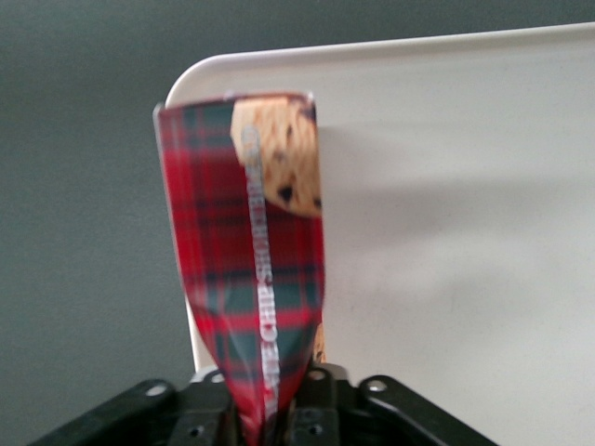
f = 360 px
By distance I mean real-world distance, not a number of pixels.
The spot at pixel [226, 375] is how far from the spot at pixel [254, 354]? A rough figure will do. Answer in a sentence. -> As the crow flies, the spot at pixel [254, 354] to the spot at pixel [226, 375] is 1cm.
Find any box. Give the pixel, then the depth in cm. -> [251, 250], 9cm
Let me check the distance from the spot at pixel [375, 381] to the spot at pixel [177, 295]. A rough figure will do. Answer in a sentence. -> Between the spot at pixel [375, 381] and the spot at pixel [177, 295], the distance is 13cm.
